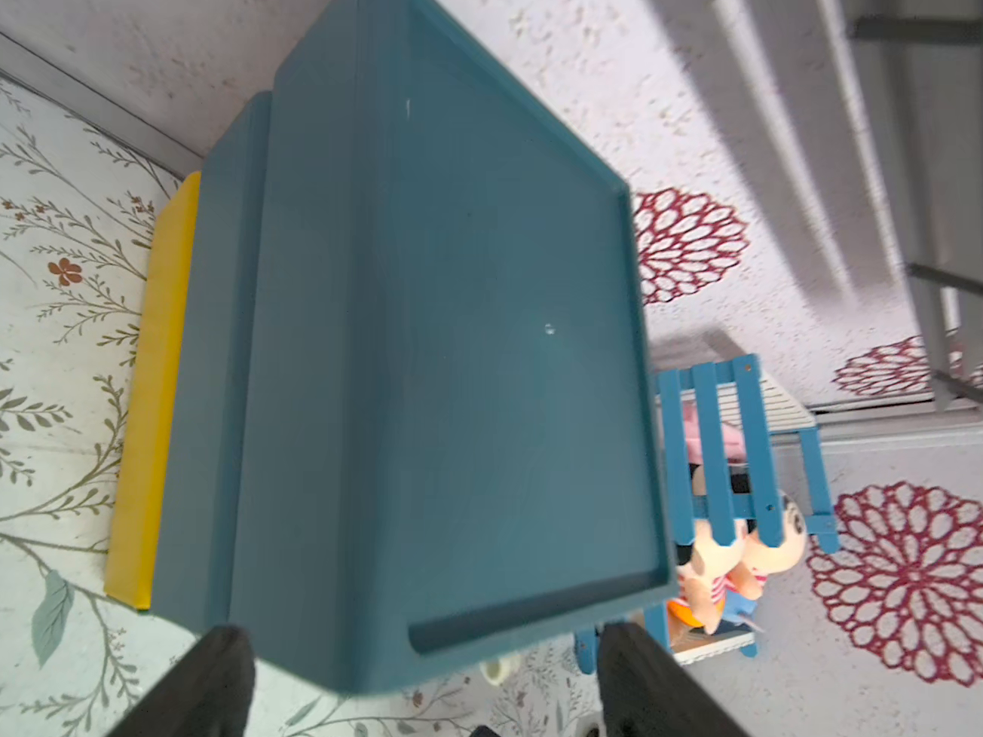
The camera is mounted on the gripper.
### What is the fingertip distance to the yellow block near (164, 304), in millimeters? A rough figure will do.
about 224 millimetres

